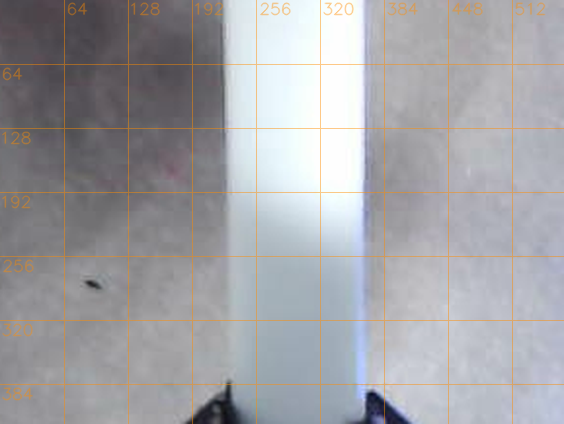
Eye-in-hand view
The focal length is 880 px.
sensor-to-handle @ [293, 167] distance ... 110mm
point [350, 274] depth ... 111mm
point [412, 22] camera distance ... 263mm
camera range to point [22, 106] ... 279mm
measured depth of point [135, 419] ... 273mm
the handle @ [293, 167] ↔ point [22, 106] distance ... 191mm
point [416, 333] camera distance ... 261mm
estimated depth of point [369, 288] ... 263mm
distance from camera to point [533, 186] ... 257mm
